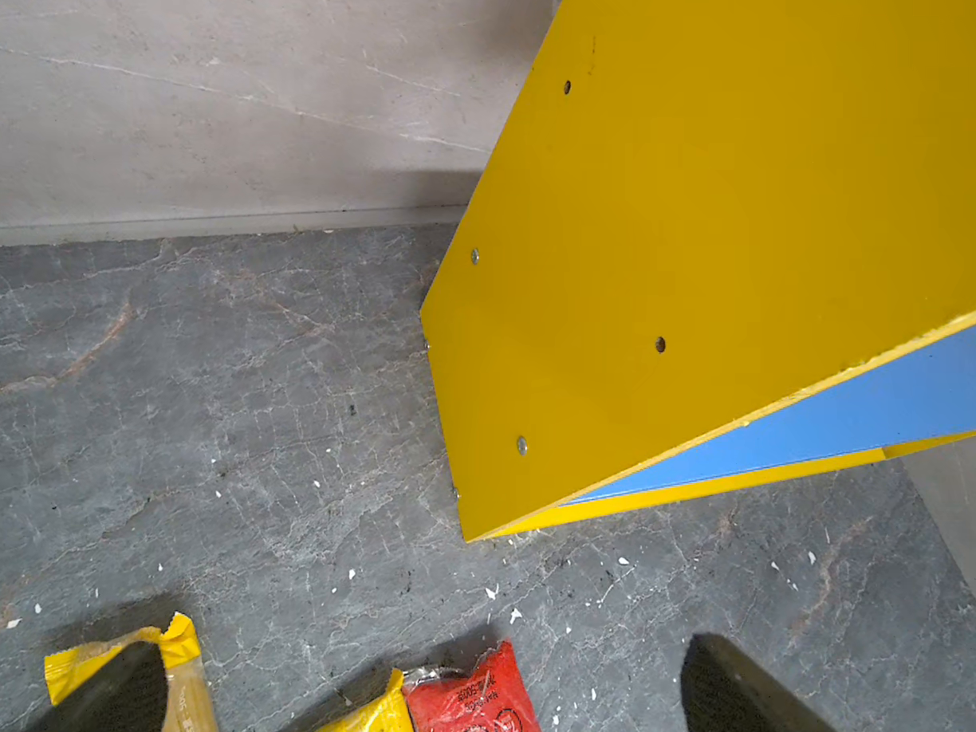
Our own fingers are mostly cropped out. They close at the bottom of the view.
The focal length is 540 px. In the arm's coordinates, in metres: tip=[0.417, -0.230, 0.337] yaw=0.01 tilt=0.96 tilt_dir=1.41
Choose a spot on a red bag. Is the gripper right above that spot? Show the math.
Red bag: at (473, 716)
Going straight down, the gripper lands at: (311, 667)
Gap right in the image: about 0.108 m
Gap up in the image: about -0.028 m
Image right, in the arm's axes = (cos(yaw), sin(yaw)) = (cos(0.01), sin(0.01)) = (1.000, 0.010)
Image up, in the arm's axes = (-sin(yaw), cos(yaw)) = (-0.010, 1.000)
Move = gap right * image right + gap up * image up = 0.108 * (1.000, 0.010) + (-0.028) * (-0.010, 1.000) = (0.108, -0.027) m
Goal = tip + move = (0.417, -0.230) + (0.108, -0.027) = (0.525, -0.257) m
Distance to move = sqrt(0.108^2 + (-0.027)^2) = 0.111 m
Lined up (within 0.02 m)? 0.111 >= 0.02, so no
